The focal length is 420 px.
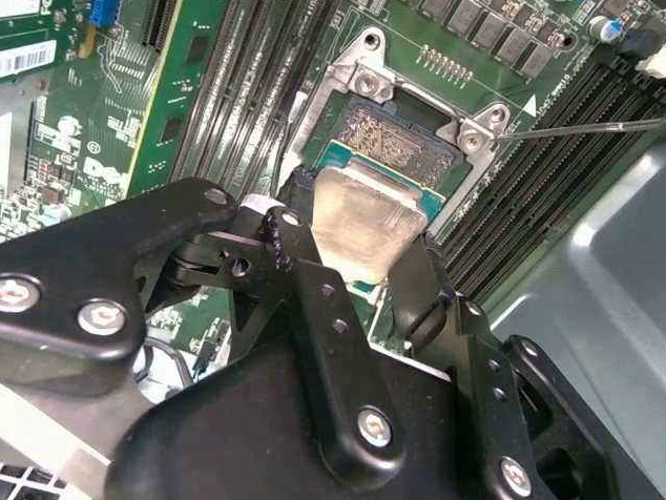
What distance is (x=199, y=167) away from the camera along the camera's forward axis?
172 mm

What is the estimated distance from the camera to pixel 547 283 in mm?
191

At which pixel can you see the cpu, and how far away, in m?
(361, 221), 0.146 m

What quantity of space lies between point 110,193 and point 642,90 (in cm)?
21.7

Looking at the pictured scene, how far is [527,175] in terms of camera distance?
17.3 cm

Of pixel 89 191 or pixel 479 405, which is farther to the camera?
pixel 89 191

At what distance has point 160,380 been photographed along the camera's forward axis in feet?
0.90

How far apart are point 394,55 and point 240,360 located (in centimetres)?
12.4

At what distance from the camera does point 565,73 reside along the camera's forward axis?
15.1 centimetres

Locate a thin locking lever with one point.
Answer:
(586, 126)

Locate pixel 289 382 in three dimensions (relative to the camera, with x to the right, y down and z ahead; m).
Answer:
(-0.007, 0.022, 0.070)

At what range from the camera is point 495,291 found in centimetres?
20.7

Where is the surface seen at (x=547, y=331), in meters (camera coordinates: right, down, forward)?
(0.093, 0.035, 0.180)

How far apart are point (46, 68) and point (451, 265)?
17.3cm

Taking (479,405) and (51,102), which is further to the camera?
(51,102)

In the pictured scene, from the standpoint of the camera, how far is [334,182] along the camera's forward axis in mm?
138

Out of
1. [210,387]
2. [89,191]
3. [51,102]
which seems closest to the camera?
[210,387]

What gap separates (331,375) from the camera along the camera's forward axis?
6.7 centimetres

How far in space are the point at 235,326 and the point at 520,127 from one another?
13.2 cm
